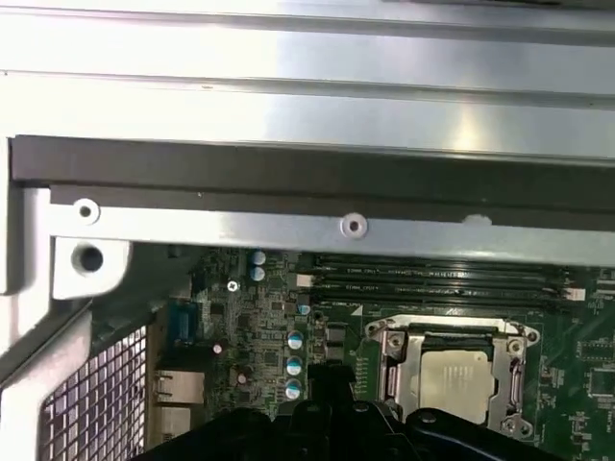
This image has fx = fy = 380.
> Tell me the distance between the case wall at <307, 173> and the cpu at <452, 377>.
0.194 m
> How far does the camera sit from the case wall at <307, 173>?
0.071 m
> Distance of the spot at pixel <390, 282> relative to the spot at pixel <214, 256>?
0.105 m
